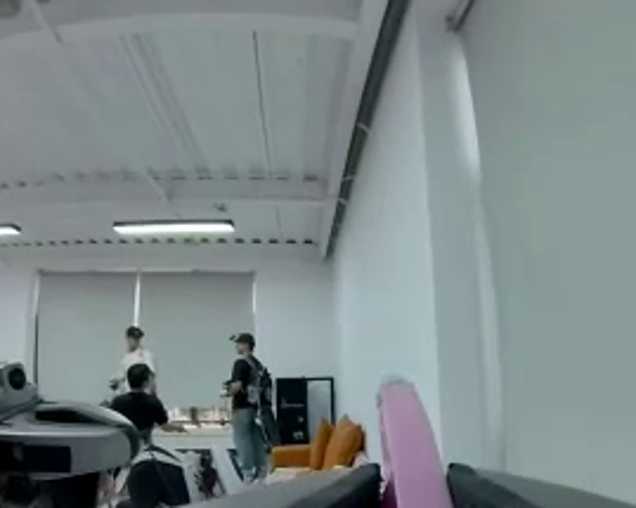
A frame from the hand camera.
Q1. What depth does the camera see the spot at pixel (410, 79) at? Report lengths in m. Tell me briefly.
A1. 1.26 m, roughly.

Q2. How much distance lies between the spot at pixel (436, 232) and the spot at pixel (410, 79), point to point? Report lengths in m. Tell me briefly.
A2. 0.66 m or so.

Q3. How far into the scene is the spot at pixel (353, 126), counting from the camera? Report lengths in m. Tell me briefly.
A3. Estimated at 2.11 m.

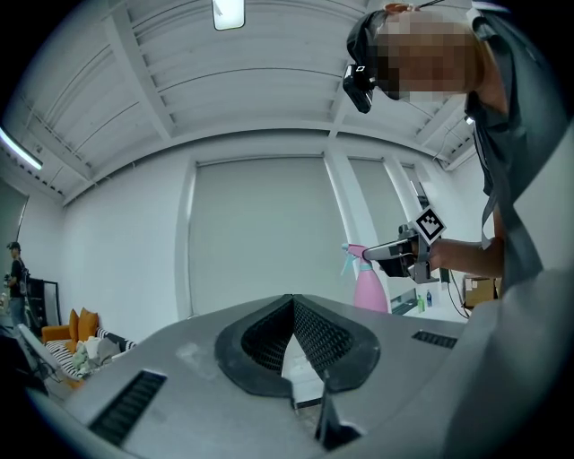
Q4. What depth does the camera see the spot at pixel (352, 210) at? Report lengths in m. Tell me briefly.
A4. 1.18 m, roughly.

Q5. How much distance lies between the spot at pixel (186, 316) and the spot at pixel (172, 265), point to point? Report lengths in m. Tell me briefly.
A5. 0.45 m or so.

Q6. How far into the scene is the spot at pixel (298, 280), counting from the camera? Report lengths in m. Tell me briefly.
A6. Estimated at 1.12 m.

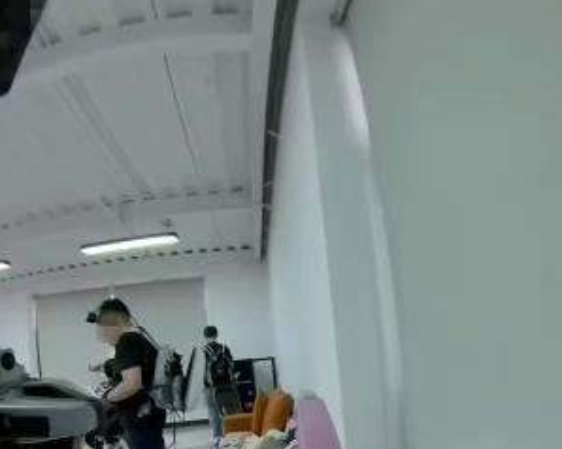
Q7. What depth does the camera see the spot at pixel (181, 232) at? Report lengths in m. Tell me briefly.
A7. 3.69 m, roughly.

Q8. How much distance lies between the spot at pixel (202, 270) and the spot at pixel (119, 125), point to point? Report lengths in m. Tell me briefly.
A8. 2.52 m or so.

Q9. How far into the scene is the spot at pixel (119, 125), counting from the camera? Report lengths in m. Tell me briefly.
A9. Estimated at 2.05 m.

